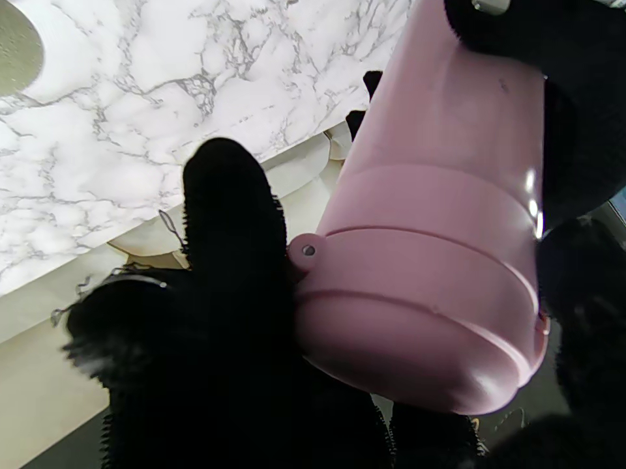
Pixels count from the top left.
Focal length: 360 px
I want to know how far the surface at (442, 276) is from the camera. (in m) 0.075 meters
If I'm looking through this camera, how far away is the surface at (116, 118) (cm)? 26.8 centimeters
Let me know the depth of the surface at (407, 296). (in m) 0.074 meters
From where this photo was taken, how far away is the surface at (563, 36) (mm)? 103 millimeters
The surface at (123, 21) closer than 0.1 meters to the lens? no
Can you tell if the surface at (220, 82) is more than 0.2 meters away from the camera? yes
